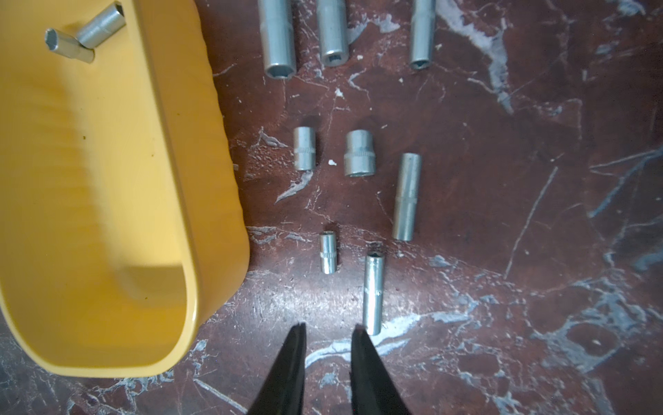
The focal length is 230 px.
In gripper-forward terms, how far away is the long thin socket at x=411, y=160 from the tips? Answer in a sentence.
That'd be 2.5 in.

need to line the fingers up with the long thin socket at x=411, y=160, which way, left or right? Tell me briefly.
Right!

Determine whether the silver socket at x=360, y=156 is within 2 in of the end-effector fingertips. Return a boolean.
False

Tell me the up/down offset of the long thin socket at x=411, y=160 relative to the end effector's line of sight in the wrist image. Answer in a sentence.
Offset is 2.0 in up.

